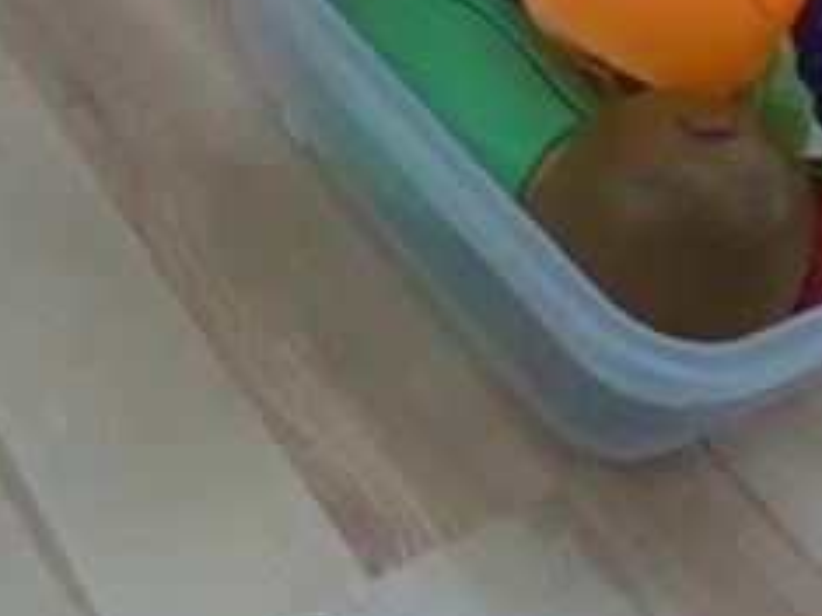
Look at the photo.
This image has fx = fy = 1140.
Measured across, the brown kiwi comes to 48 mm.
